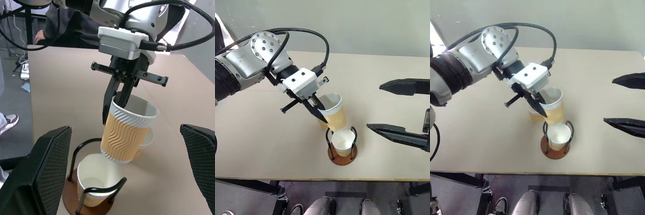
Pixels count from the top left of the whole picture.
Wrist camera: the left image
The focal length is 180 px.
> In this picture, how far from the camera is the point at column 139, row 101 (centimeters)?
27.7 centimeters.
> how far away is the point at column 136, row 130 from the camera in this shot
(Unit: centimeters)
22.8 centimeters.
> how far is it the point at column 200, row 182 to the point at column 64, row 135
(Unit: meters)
0.071 meters.
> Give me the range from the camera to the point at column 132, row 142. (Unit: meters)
0.241 meters.
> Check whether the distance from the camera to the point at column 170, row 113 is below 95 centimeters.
Yes.
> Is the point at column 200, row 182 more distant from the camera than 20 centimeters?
No.
